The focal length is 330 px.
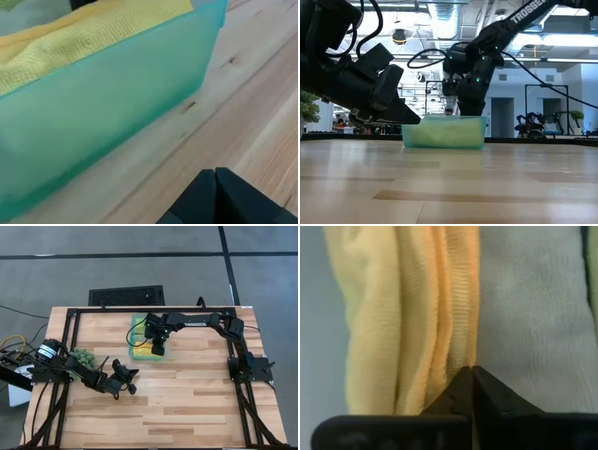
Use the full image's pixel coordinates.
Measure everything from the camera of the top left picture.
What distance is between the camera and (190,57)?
0.20 metres

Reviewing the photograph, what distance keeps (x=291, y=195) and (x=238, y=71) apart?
125mm

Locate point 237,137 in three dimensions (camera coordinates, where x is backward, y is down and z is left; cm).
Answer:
(-20.2, 1.6, -5.6)

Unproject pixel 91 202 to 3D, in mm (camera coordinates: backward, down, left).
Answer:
(-164, 45, 28)

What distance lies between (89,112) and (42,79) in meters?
0.04

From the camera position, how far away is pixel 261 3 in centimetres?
38.5

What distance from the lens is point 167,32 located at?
6.75 inches

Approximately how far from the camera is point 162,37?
17.0 centimetres

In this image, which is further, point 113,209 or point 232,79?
point 232,79

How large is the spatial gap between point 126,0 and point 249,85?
4.55 inches

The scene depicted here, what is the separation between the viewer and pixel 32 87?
125 mm

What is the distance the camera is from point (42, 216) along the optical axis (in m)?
0.16

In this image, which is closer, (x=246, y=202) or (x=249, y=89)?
(x=246, y=202)

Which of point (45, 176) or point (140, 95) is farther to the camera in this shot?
point (140, 95)

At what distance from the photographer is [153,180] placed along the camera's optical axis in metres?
0.17

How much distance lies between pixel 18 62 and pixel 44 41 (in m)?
0.02

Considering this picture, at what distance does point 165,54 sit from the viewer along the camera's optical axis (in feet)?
0.60
